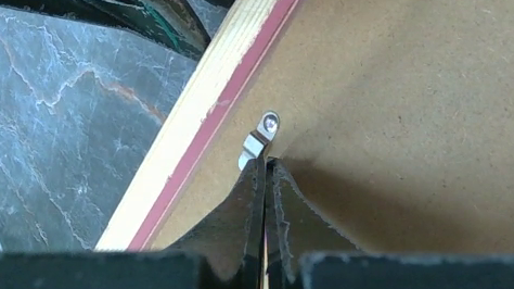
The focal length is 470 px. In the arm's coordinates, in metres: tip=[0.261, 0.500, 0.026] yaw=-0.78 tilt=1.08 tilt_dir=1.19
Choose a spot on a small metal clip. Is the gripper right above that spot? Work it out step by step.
Small metal clip: at (258, 140)
Where the gripper would land: (273, 168)
Error right in the image ≈ -0.006 m
Error up in the image ≈ 0.009 m
Image right, in the arm's axes = (cos(yaw), sin(yaw)) = (cos(-0.78), sin(-0.78)) = (0.711, -0.703)
Image up, in the arm's axes = (-sin(yaw), cos(yaw)) = (0.703, 0.711)
Move = error right × image right + error up × image up = -0.006 × (0.711, -0.703) + 0.009 × (0.703, 0.711) = (0.002, 0.011) m
New position = tip + move = (0.261, 0.500) + (0.002, 0.011) = (0.263, 0.511) m
Distance to move = √(0.002² + 0.011²) = 0.011 m
Lined up (within 0.02 m)? 0.011 < 0.02, so yes
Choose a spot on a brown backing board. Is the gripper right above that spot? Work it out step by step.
Brown backing board: at (495, 75)
Where the gripper would land: (273, 168)
Error right in the image ≈ 0.067 m
Error up in the image ≈ 0.024 m
Image right, in the arm's axes = (cos(yaw), sin(yaw)) = (cos(-0.78), sin(-0.78)) = (0.711, -0.703)
Image up, in the arm's axes = (-sin(yaw), cos(yaw)) = (0.703, 0.711)
Move = error right × image right + error up × image up = 0.067 × (0.711, -0.703) + 0.024 × (0.703, 0.711) = (0.065, -0.030) m
New position = tip + move = (0.261, 0.500) + (0.065, -0.030) = (0.326, 0.470) m
Distance to move = √(0.065² + (-0.030)²) = 0.072 m
Lined up (within 0.02 m)? 0.072 ≥ 0.02, so no
